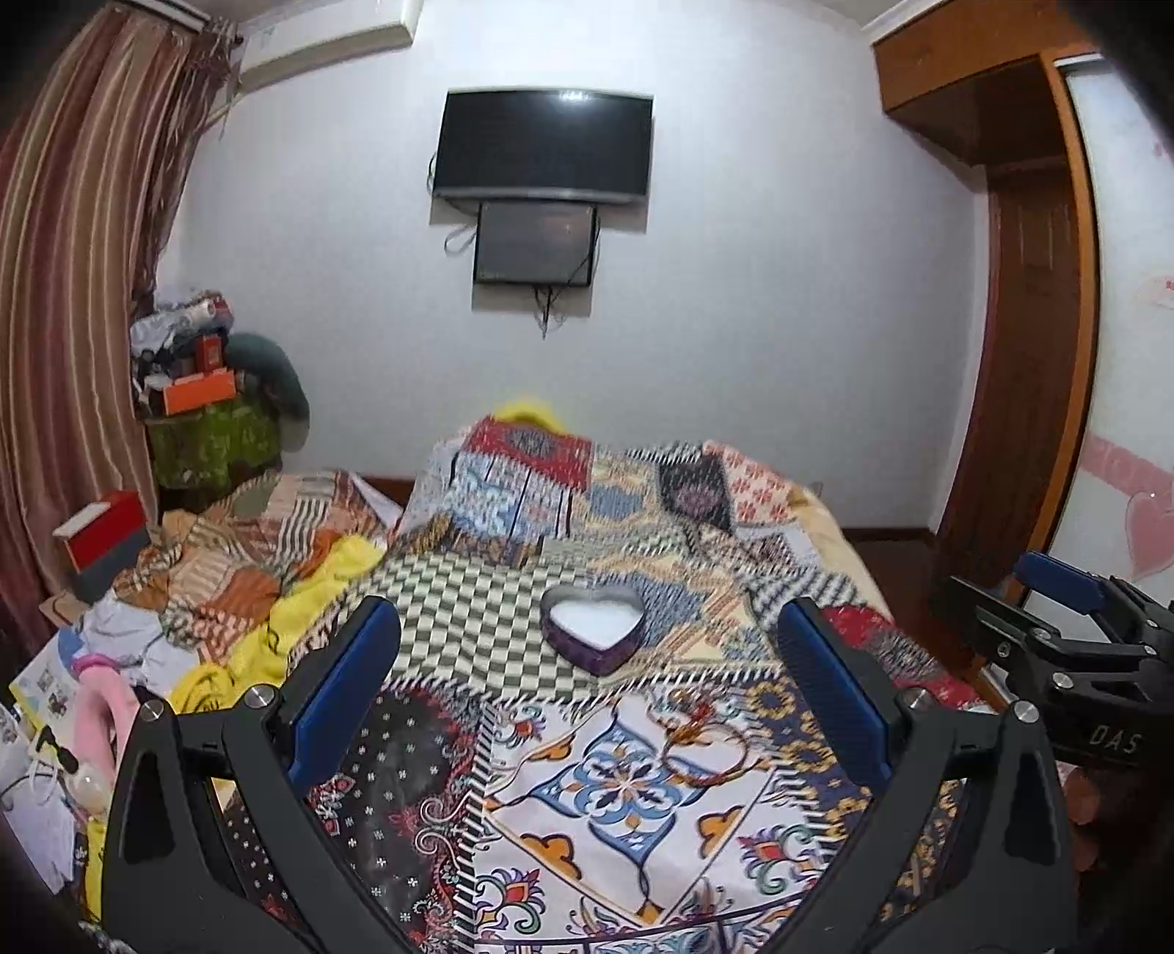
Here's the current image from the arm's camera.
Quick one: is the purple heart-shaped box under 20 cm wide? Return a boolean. True
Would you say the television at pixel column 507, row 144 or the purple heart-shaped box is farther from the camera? The television.
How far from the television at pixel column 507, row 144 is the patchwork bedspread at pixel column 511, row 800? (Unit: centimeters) 166.1 cm.
